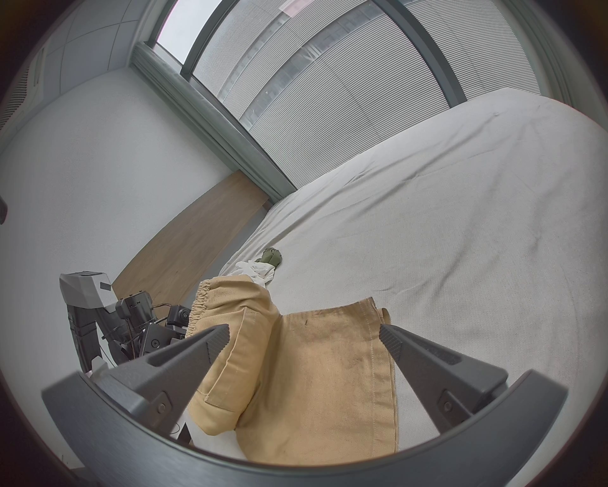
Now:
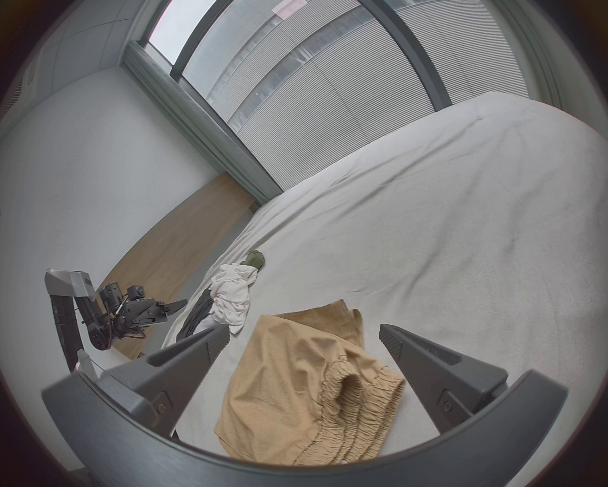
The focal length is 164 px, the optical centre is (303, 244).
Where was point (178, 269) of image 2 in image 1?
[192, 266]
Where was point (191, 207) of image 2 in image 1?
[205, 205]
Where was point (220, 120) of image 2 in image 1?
[232, 118]
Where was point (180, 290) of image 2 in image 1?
[194, 287]
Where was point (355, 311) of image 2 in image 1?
[384, 310]
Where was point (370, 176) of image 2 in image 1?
[389, 173]
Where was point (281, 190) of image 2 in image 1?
[295, 188]
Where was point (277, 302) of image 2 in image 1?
[297, 300]
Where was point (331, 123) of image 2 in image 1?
[345, 120]
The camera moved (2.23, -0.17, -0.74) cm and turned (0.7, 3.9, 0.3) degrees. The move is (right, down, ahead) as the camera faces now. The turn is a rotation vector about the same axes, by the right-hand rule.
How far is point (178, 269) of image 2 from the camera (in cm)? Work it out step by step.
Match in image 1: (192, 266)
Lens distortion: too large to triangulate
Depth ≈ 85.4 cm
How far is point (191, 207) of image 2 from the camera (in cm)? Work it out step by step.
Match in image 1: (205, 205)
Lens distortion: too large to triangulate
Depth ≈ 102.5 cm
